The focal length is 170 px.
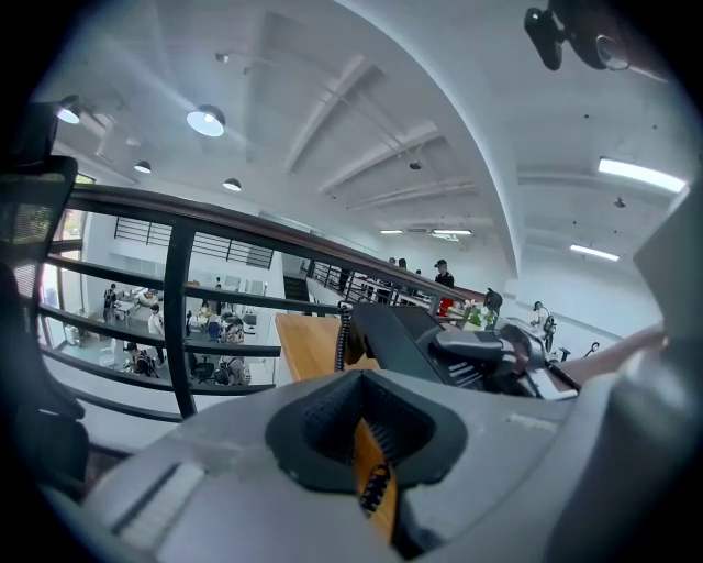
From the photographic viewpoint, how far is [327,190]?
5.321 metres

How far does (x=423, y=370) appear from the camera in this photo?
0.482ft

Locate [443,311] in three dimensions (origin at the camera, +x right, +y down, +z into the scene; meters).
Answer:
(1.376, 0.414, 2.372)

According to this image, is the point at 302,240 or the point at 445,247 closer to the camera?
the point at 302,240

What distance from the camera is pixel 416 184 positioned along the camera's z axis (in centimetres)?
377.4

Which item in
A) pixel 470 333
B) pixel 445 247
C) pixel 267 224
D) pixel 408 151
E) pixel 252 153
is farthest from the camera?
pixel 445 247

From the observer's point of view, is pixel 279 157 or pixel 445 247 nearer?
pixel 279 157

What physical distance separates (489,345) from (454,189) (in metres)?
4.299

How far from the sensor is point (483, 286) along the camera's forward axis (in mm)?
4522

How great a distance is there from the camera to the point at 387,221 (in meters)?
6.224

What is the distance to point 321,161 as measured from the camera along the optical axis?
4057mm

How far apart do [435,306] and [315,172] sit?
215.84 inches

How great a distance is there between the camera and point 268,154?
3.907m

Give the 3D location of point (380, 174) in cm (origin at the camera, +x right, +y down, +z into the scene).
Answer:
(69.8, -291.1, 386.8)

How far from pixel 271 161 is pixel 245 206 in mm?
1769

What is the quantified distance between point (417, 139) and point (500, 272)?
14.956ft

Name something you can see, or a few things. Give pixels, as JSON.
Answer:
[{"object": "coiled cord", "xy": [375, 486]}]

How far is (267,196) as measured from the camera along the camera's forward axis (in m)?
5.017
